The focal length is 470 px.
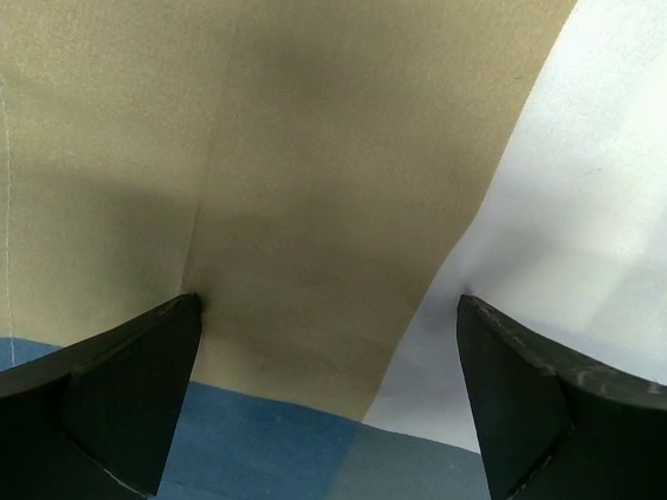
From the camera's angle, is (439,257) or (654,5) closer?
(654,5)

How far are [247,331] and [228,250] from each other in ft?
0.101

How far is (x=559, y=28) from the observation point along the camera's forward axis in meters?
0.107

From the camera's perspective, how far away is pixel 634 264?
0.454ft

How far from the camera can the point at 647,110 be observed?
0.116 m

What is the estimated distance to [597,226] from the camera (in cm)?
13.2

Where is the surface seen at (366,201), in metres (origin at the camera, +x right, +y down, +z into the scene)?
(0.009, -0.013, 0.129)

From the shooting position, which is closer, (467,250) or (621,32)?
(621,32)

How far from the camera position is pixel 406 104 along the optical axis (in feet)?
0.381

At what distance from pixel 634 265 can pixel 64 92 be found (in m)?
0.166

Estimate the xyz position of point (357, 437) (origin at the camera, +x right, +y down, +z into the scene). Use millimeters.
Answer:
(9, 72, 178)

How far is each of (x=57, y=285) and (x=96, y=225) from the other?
2.8 centimetres

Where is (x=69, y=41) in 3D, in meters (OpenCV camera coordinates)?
(-0.062, -0.049, 0.110)

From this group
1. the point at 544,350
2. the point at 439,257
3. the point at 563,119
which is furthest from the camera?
the point at 439,257

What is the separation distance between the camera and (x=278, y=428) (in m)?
0.176

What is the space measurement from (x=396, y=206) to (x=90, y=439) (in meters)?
0.090

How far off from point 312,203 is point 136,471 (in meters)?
0.078

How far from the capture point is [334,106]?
0.117 m

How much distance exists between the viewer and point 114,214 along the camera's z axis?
13.2 centimetres

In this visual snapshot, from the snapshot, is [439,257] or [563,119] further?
[439,257]

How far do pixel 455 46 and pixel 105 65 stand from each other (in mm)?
84

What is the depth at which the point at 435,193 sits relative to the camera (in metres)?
0.128

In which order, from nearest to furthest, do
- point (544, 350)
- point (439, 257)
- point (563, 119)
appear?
point (544, 350)
point (563, 119)
point (439, 257)
